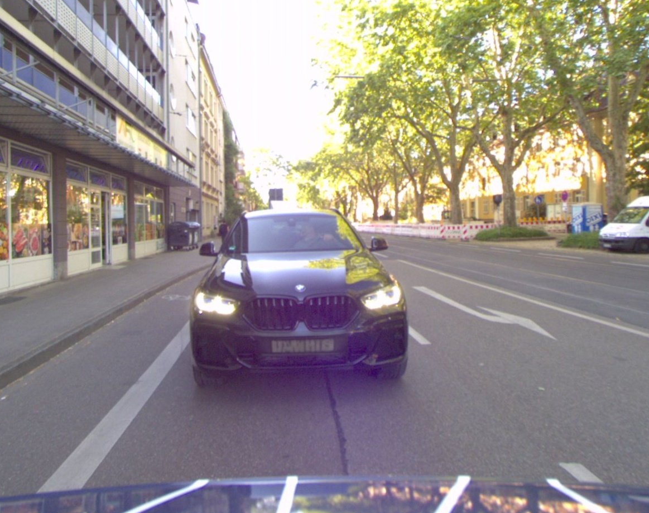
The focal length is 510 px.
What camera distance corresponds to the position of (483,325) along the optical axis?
7.89 m

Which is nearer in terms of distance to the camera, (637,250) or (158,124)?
(637,250)

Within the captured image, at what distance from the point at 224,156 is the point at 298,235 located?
162ft

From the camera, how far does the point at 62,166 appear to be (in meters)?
11.7

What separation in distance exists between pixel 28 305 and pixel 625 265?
16795 millimetres

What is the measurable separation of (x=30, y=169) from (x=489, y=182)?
6132cm

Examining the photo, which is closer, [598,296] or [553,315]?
[553,315]

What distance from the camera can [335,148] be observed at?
7248 centimetres

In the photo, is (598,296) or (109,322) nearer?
(109,322)

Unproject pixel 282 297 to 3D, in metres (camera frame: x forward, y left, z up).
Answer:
(4.31, 0.38, -0.34)

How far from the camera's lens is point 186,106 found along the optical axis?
2949cm

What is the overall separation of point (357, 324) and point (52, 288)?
9.61 m

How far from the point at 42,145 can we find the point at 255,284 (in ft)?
27.2

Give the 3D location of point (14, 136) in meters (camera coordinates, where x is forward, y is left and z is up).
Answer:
(9.11, 5.90, 2.28)

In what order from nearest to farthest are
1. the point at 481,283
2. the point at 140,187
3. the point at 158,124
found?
the point at 481,283, the point at 140,187, the point at 158,124

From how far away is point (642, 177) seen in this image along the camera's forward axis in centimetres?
3228

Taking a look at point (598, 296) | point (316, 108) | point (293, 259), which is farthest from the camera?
point (316, 108)

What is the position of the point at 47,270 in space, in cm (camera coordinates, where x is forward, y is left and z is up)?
(1124, 636, -30)

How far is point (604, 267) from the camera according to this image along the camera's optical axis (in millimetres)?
16202

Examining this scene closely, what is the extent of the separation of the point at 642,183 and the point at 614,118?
31.6 feet

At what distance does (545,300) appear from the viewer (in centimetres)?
1003

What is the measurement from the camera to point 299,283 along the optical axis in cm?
462

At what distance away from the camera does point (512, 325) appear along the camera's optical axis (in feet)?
25.8
